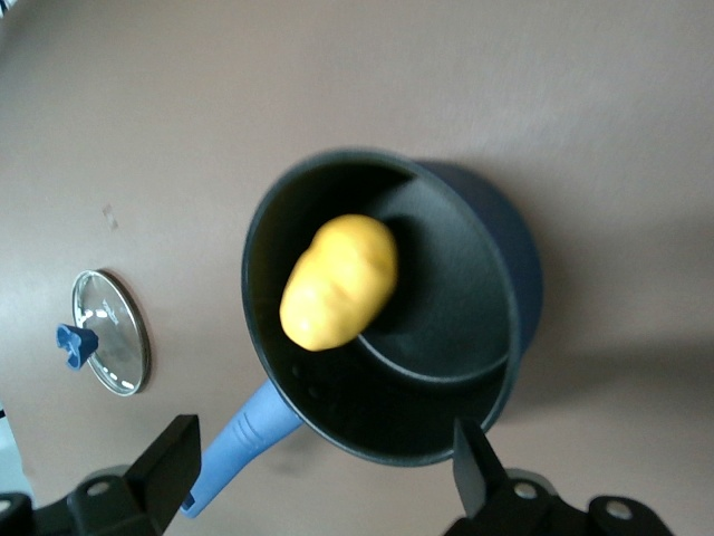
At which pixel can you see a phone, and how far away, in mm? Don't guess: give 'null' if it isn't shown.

null

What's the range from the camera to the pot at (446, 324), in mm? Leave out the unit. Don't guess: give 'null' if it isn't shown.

283

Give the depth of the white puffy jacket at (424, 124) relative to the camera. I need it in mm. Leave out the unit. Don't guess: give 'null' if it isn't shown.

null

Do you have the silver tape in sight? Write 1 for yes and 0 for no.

0

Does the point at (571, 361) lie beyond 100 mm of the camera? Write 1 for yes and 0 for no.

1

